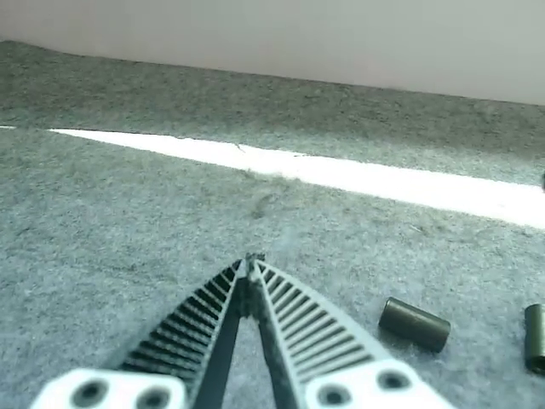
Along the camera's viewing axis, the spot at (x=236, y=244) is 260 millimetres out.
For the spot at (x=303, y=244) versus the spot at (x=290, y=163), closer to the camera is the spot at (x=303, y=244).
In this image, the depth of the spot at (x=358, y=125) is roughly 374 millimetres.
Taking depth into account, the spot at (x=303, y=244) and the spot at (x=378, y=53) are 256 millimetres apart.
The offset in depth of the spot at (x=378, y=53) relative to the spot at (x=479, y=293) is 173 millimetres.
The spot at (x=164, y=138) is at a depth of 350 millimetres.
